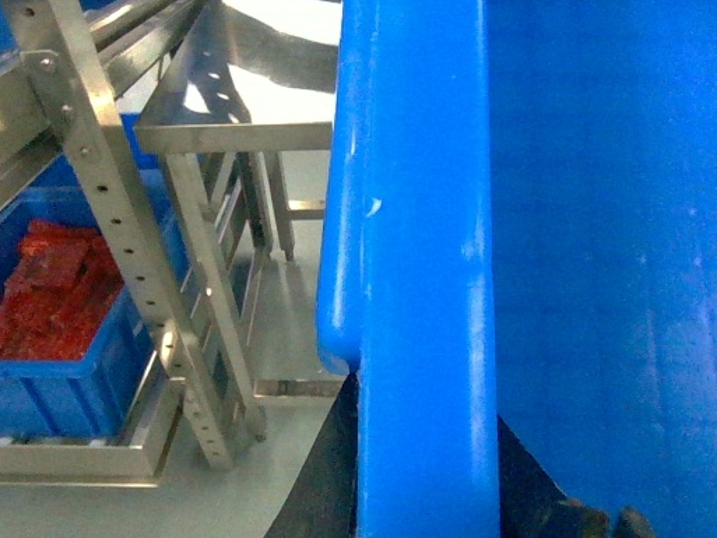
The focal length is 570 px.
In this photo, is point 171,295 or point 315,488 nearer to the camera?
point 315,488

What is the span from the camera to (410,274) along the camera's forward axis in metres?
0.067

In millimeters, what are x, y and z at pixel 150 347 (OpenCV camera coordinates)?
(-358, 134, 961)

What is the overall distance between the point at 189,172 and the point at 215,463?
635 mm

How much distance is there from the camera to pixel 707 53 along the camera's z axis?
25.1 cm

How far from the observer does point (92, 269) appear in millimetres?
1028

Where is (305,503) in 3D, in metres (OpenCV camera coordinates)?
(-0.007, 0.029, 0.069)

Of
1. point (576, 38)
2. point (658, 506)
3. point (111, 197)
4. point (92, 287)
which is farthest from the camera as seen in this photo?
point (92, 287)

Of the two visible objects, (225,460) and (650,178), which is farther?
(225,460)

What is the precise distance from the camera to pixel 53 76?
54.9 cm

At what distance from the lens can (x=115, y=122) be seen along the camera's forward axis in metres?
0.628

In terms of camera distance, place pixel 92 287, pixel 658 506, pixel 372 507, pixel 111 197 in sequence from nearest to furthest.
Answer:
pixel 372 507
pixel 658 506
pixel 111 197
pixel 92 287

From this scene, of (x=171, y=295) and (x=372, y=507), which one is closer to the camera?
(x=372, y=507)

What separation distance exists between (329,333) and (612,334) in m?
0.181

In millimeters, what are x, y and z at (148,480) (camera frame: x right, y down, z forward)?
(-339, 342, 905)

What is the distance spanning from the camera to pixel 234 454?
3.714 feet

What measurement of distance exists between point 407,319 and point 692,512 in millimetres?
195

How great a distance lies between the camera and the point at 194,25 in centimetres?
85.6

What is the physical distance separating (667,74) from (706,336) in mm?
116

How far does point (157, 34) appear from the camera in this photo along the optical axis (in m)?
0.799

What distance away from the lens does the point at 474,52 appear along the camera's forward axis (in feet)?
0.240

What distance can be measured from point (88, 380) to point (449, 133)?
33.34 inches

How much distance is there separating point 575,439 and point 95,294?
0.955m
